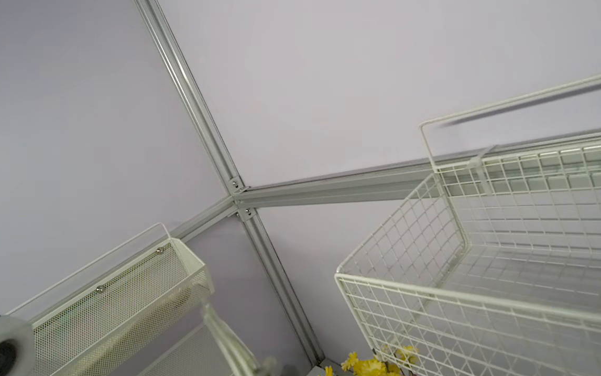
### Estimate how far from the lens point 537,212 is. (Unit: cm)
I'd say 32.1 cm.

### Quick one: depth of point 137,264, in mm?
Roughly 623 mm.

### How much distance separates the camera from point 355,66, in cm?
Estimated at 39.3 cm.

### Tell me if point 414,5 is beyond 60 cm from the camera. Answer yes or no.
no

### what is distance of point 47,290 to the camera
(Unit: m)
0.554 m.

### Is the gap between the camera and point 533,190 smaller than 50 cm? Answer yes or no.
yes

